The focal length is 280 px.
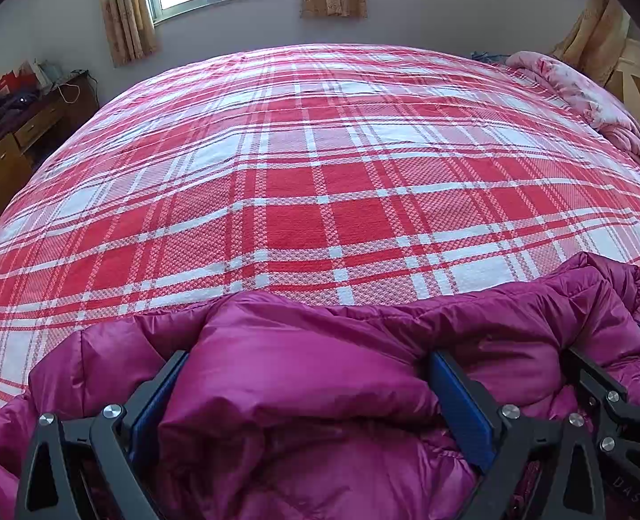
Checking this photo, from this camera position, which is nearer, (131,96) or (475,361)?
(475,361)

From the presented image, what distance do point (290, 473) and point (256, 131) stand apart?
0.250 m

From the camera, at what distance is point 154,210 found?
0.550ft

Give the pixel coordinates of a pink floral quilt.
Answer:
[596, 100]

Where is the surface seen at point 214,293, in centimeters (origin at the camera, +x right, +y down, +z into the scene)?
(-5.1, 1.6, 12.5)

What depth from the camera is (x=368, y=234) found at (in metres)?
0.144

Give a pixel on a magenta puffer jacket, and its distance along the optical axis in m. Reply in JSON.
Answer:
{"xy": [306, 395], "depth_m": 0.071}

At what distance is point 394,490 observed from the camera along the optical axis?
0.065 metres

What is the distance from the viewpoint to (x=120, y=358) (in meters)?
0.083

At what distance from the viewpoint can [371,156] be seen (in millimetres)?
193

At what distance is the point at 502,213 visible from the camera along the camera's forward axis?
155 millimetres

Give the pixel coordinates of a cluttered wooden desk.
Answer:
(16, 136)

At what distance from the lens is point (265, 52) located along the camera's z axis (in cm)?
61.5

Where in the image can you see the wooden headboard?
(637, 78)

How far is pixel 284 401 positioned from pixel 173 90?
0.598 metres

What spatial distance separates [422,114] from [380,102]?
0.167 ft

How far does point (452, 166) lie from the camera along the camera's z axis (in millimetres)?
187

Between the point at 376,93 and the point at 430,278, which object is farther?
the point at 376,93

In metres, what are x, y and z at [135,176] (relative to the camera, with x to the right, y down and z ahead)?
(-0.169, -0.080, 0.205)

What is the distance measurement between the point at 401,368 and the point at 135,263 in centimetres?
15.3

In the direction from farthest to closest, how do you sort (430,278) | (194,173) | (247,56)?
(247,56), (194,173), (430,278)
